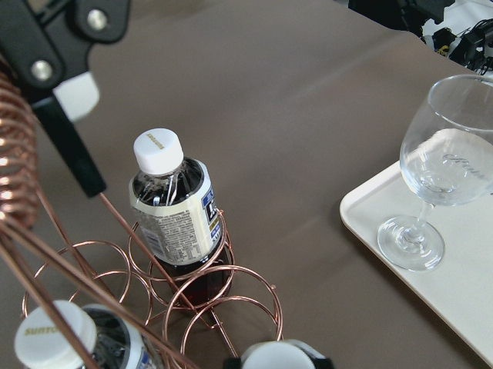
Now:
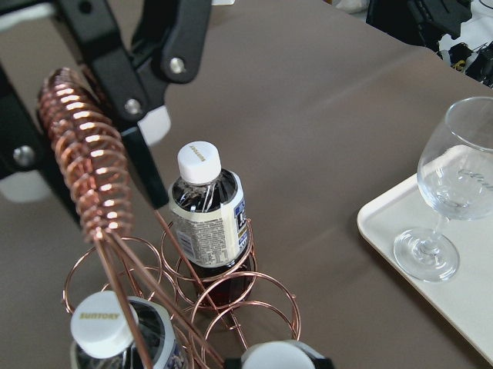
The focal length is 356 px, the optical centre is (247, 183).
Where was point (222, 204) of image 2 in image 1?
[187, 196]
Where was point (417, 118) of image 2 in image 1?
[401, 104]
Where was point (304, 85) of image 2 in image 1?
[285, 72]
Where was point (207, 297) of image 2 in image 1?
[182, 296]
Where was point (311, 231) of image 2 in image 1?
[293, 221]
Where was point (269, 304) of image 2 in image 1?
[251, 299]
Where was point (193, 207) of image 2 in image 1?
[156, 201]
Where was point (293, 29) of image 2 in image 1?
[274, 15]
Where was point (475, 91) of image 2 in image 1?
[459, 72]
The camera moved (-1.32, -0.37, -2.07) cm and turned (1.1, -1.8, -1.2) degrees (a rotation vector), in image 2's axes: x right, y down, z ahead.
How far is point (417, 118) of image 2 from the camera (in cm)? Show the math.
Match in image 1: (401, 104)
Lens distortion: small
Without the rotation = (401, 104) rotated by (-1.1, 1.8, 1.2) degrees = (415, 113)
Parallax in y = 113 - 118 = -5 px, too small to triangulate
Estimated depth ≈ 55.6 cm
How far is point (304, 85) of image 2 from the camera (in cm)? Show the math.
Match in image 1: (285, 72)
Lens distortion: small
Without the rotation = (285, 72) rotated by (-1.1, 1.8, 1.2) degrees = (298, 80)
Parallax in x = 298 - 304 = -6 px, too small to triangulate
Estimated depth ≈ 64.8 cm
